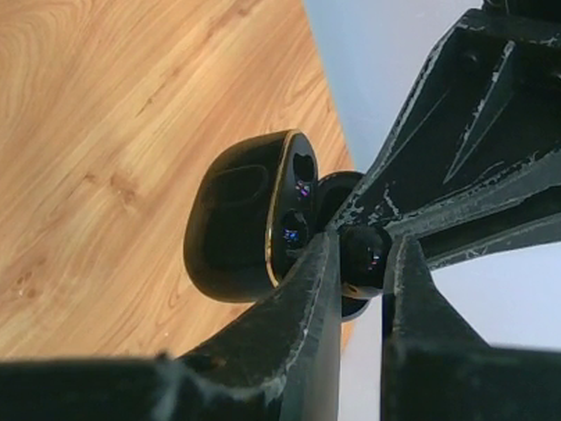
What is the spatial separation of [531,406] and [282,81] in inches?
23.51

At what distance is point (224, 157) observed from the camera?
179 millimetres

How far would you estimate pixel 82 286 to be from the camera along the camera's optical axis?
0.404m

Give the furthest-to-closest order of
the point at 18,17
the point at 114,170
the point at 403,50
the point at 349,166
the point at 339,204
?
1. the point at 349,166
2. the point at 403,50
3. the point at 114,170
4. the point at 18,17
5. the point at 339,204

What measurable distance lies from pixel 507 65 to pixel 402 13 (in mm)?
547

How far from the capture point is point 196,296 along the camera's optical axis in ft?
1.665

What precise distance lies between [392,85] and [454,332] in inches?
27.61

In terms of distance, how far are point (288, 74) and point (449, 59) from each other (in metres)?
0.452

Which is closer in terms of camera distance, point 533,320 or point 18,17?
point 18,17

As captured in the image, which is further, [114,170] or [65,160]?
[114,170]

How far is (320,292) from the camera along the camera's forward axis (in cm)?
10.8

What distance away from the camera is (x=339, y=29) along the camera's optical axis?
0.724m

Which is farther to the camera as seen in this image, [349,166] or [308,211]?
[349,166]

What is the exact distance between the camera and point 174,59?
18.43 inches

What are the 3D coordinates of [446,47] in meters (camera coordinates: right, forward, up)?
(0.052, 0.180, 0.051)

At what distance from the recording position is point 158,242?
0.463m

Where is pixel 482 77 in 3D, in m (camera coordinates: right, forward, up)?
(0.063, 0.178, 0.042)

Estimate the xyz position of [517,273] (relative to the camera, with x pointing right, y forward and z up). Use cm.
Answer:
(32.1, 77.2, -8.6)

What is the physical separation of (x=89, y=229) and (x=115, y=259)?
0.102 feet

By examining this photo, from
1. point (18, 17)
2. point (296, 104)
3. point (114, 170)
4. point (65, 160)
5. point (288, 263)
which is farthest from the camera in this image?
point (296, 104)

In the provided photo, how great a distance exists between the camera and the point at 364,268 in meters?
0.121

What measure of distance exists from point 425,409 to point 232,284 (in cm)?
12.7

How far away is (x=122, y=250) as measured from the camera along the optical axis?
1.418 ft
